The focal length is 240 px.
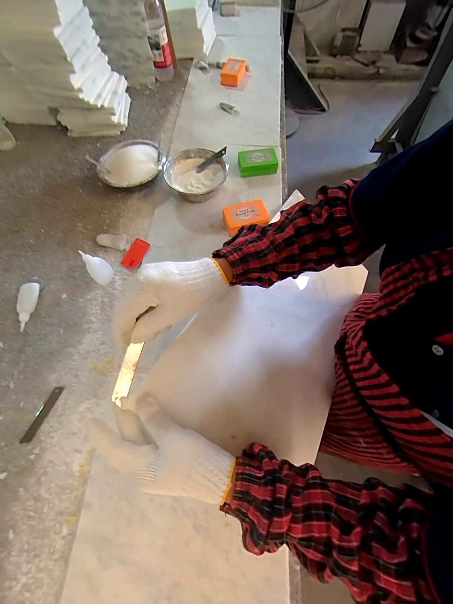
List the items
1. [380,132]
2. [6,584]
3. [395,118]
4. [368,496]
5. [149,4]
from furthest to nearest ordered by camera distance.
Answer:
[380,132], [395,118], [149,4], [6,584], [368,496]

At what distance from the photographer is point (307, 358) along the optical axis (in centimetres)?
45.8

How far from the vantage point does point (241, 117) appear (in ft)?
2.370

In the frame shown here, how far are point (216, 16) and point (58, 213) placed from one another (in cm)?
115.7

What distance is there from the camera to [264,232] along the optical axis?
31.1 centimetres

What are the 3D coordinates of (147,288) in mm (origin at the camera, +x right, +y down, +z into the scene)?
(-85, -14, 259)

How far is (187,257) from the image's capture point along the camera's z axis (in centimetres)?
53.2

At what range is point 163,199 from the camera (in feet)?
1.983

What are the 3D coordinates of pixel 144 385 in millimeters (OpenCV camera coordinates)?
(-106, 108, 310)

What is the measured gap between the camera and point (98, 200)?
2.024 feet

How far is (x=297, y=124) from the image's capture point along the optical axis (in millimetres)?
1886

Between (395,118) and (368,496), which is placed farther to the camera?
(395,118)

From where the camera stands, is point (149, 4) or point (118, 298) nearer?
point (118, 298)

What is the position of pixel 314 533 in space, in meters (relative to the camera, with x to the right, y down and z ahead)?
(0.085, 0.223, 0.232)

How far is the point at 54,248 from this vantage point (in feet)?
1.840

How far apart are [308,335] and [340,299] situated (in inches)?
6.07

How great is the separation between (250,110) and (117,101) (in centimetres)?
39.0

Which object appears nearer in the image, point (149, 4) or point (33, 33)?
point (33, 33)

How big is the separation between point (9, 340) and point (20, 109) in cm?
72.9

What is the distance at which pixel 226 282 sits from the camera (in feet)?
0.954

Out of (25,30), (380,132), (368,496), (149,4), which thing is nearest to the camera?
(368,496)

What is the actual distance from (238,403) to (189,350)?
0.372 feet

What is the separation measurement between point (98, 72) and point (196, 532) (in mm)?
1038
